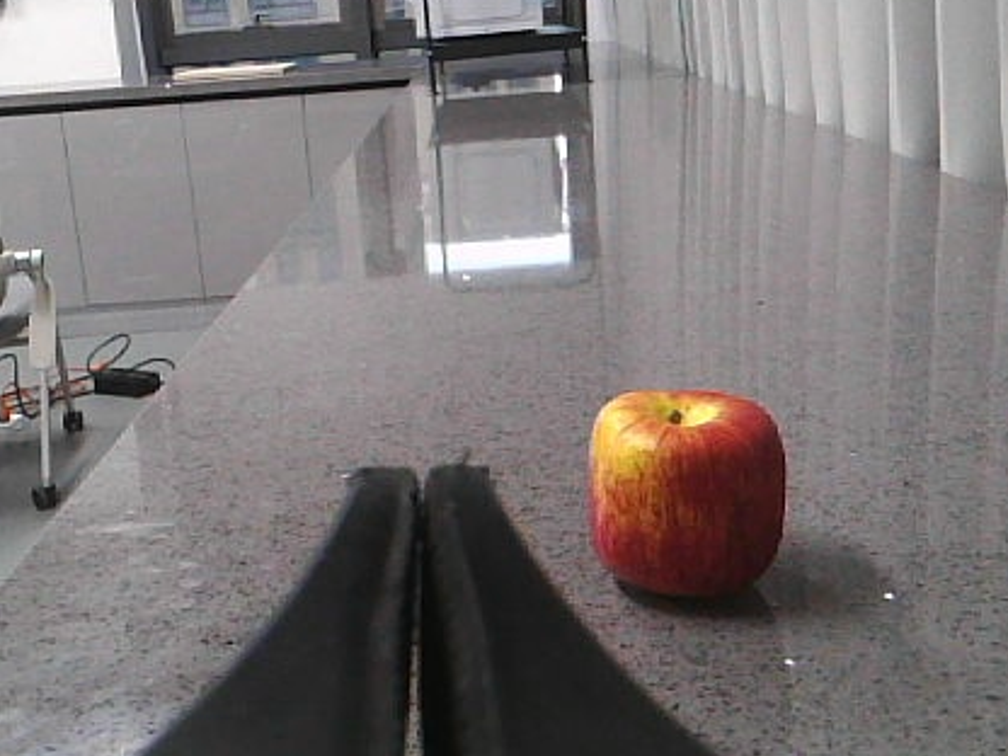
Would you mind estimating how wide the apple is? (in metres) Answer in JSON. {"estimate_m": 0.06}
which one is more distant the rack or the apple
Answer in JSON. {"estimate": "rack"}
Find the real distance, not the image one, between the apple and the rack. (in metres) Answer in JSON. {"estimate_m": 2.25}
